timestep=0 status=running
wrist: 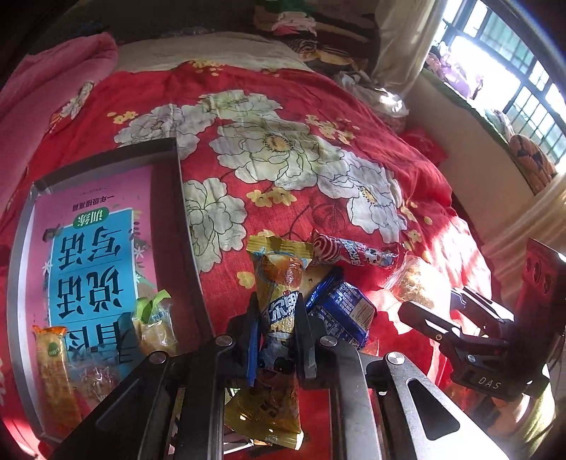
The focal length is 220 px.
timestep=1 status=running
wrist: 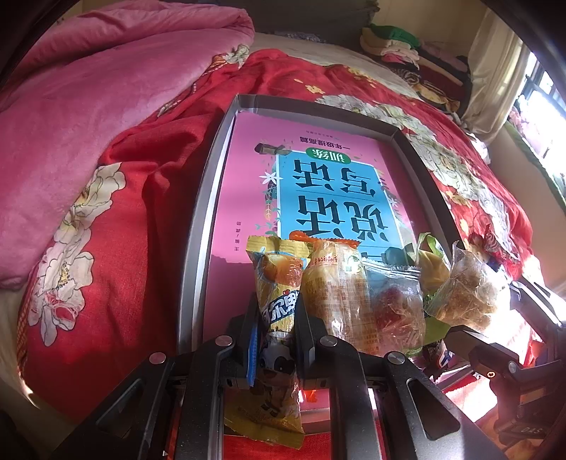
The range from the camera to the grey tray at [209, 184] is 5.8 inches.
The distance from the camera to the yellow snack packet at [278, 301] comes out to 3.9 inches.
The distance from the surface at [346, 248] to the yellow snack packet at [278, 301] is 2.4 inches.
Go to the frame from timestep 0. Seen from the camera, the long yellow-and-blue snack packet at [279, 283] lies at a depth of 4.1 inches.
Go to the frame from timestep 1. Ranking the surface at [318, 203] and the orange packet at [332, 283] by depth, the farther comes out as the surface at [318, 203].
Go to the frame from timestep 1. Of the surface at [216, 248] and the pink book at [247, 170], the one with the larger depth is the pink book at [247, 170].
